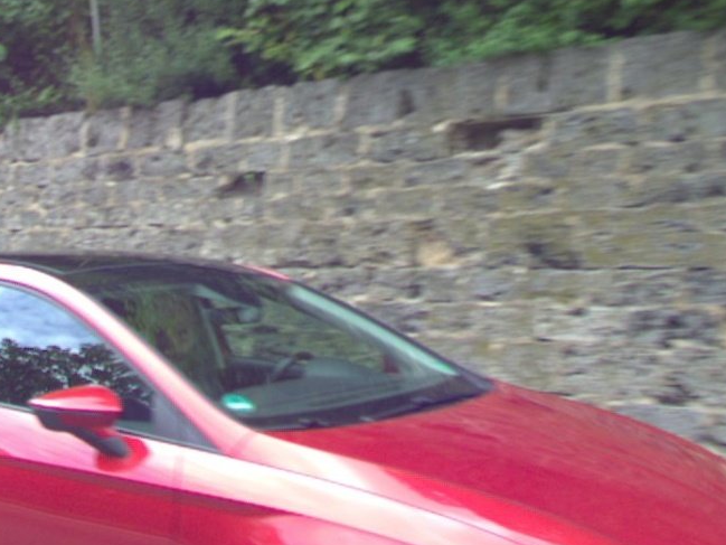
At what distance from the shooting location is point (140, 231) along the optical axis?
765 centimetres

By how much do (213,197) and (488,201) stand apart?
6.40 ft

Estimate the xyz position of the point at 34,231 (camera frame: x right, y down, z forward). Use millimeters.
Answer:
(-2485, -300, 8189)

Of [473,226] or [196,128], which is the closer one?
[473,226]

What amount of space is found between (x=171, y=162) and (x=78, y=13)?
78.0 inches

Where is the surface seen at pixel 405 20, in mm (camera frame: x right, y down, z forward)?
(245, -1537, 7133)

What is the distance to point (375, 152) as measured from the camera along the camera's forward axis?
22.2 ft

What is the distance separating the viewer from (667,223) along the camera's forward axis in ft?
19.4

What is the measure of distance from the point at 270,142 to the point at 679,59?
2467mm

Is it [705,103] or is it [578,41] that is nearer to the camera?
[705,103]

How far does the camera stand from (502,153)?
21.3 ft

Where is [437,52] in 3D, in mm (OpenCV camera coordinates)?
(446, -1356, 7230)

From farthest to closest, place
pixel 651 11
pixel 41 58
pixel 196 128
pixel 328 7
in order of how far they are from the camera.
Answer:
1. pixel 41 58
2. pixel 196 128
3. pixel 328 7
4. pixel 651 11

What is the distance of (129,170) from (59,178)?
2.18 feet

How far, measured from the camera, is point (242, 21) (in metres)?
7.69

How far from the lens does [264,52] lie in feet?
24.9

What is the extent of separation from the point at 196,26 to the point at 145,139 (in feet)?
3.05

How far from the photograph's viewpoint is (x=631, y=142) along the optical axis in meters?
6.09

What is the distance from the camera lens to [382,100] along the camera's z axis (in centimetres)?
691

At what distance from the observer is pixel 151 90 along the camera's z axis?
799cm

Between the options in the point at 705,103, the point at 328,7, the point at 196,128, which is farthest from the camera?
the point at 196,128

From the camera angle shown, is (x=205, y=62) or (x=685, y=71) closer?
(x=685, y=71)

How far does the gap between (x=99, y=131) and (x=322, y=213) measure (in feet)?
7.32
